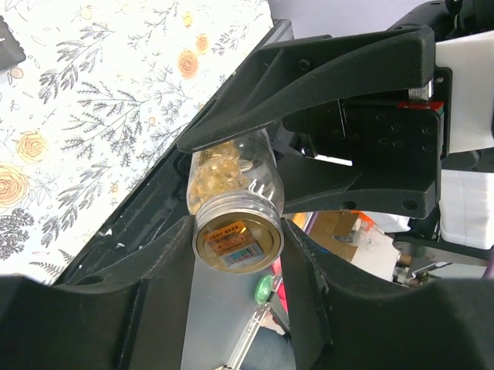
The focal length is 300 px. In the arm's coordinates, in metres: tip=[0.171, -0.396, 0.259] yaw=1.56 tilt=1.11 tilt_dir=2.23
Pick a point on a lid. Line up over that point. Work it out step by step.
Lid: at (239, 242)
Where the gripper would land: (20, 167)
Error right in the image ≈ -0.015 m (measured in the arm's xy plane; from this camera angle, the point appears right of the landing spot)
Error up in the image ≈ 0.000 m
Image right, in the arm's axes = (cos(yaw), sin(yaw)) = (cos(1.56), sin(1.56)) = (0.011, 1.000)
Image up, in the arm's axes = (-sin(yaw), cos(yaw)) = (-1.000, 0.011)
Move = error right · image right + error up · image up = -0.015 · (0.011, 1.000) + 0.000 · (-1.000, 0.011) = (0.000, -0.015) m
Target = tip + move = (0.171, -0.396) + (0.000, -0.015) = (0.171, -0.411) m
Length of the move = √(0.000² + (-0.015)²) = 0.015 m
Already lined up (within 0.02 m)? 0.015 < 0.02, so yes
